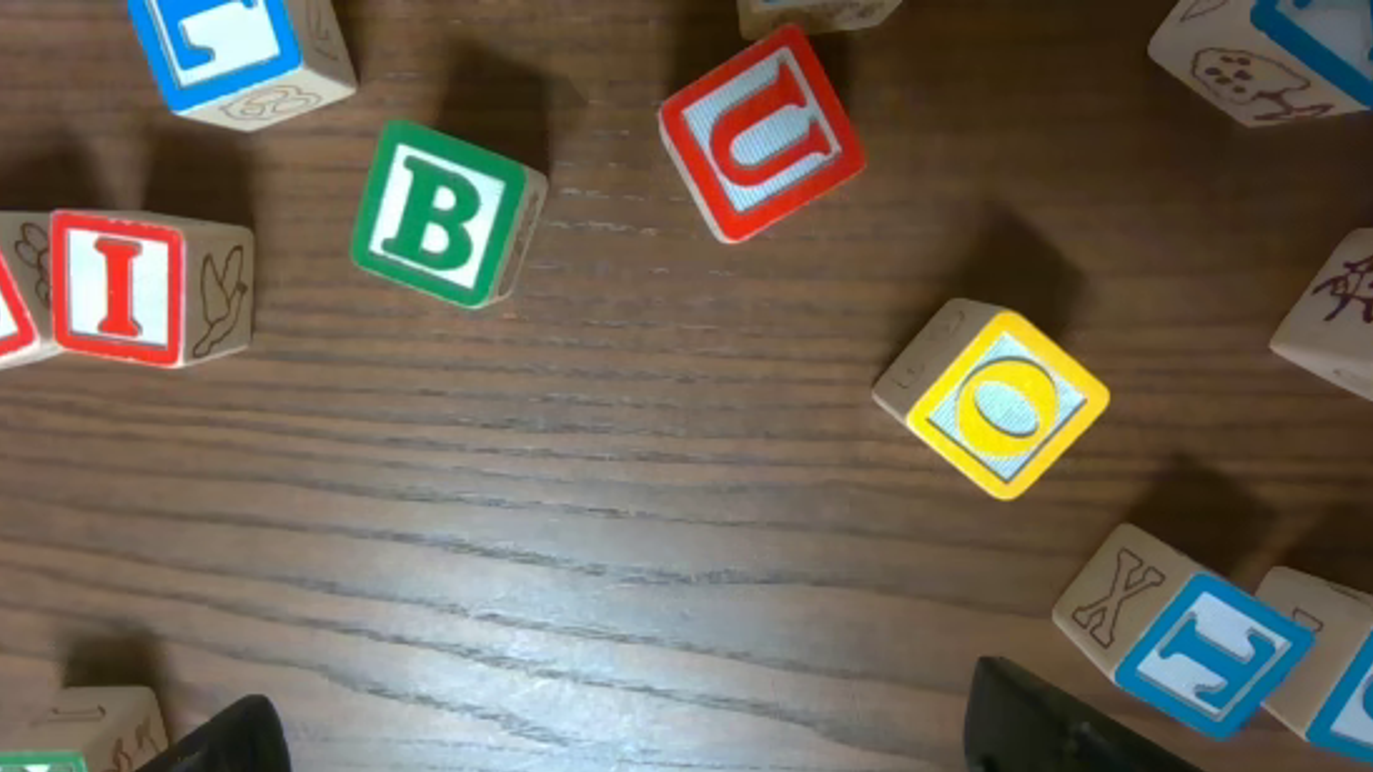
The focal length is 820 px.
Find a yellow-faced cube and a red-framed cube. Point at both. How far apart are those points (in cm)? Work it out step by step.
Yellow-faced cube: pixel (990, 392), depth ≈ 16.1 cm
Red-framed cube: pixel (149, 271), depth ≈ 16.8 cm
Gap across the image ≈ 17.3 cm
Depth gap = 16.8 - 16.1 = 0.7 cm
Distance = √(gap across the image² + depth gap²) = √(17.3² + 0.7²) = 17.3 cm
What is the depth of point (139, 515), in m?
0.216
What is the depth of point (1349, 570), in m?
0.194
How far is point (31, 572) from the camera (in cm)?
22.4
